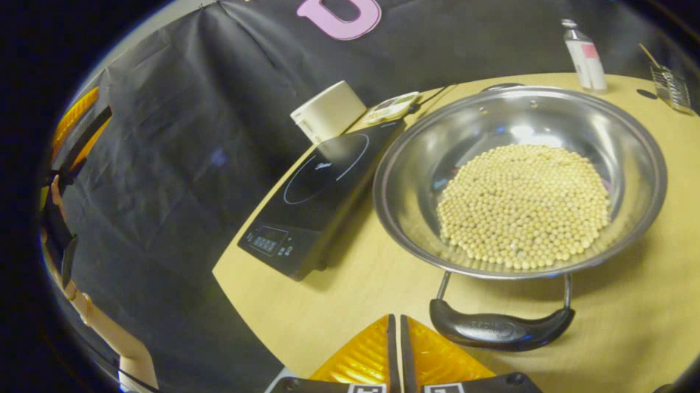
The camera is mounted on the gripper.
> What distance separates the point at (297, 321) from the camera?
0.259 m
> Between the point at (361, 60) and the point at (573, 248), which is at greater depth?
The point at (361, 60)
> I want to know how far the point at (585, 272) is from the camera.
0.110 m
